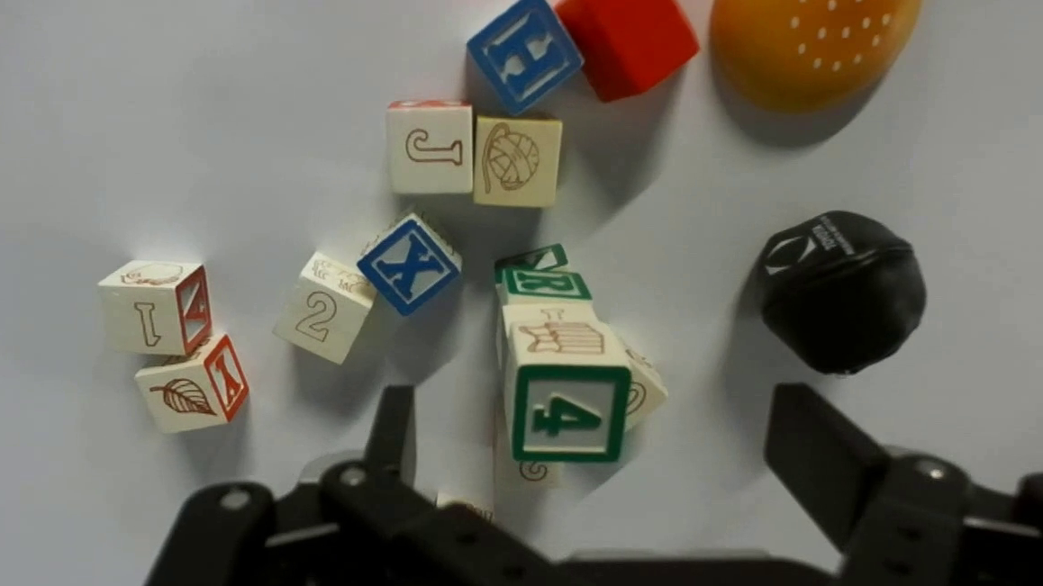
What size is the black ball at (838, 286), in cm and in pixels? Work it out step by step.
True size ≈ 6.0 cm
Edges: (809, 220), (873, 364)
Size in the image = √((873 - 809)² + (364 - 220)²) = 158 px
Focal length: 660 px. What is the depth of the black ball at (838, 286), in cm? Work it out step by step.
Distance from the camera = focal length · true size / size in the image = 660 · 6.0 / 158 = 25.1 cm
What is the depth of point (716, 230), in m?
0.28
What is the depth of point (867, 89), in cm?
25.3
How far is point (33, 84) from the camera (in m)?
0.25
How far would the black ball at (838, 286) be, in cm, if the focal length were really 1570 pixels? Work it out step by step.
Distance from the camera = focal length · true size / size in the image = 1570 · 6.0 / 158 = 59.6 cm
